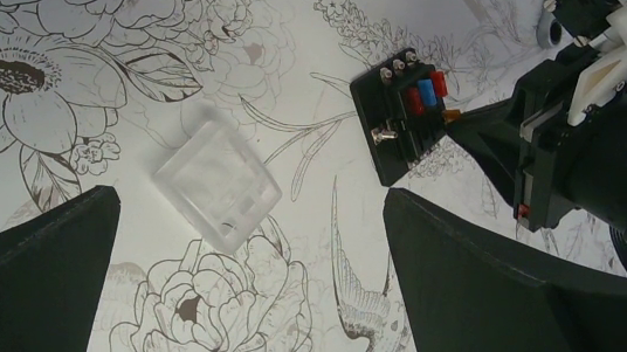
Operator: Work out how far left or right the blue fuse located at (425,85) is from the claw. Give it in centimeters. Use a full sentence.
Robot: The left-right offset of the blue fuse located at (425,85) with respect to the end effector is 12.6 cm to the right.
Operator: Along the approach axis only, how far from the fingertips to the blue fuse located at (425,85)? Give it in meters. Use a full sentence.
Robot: The forward offset of the blue fuse located at (425,85) from the gripper's fingertips along the tool axis is 0.154 m.
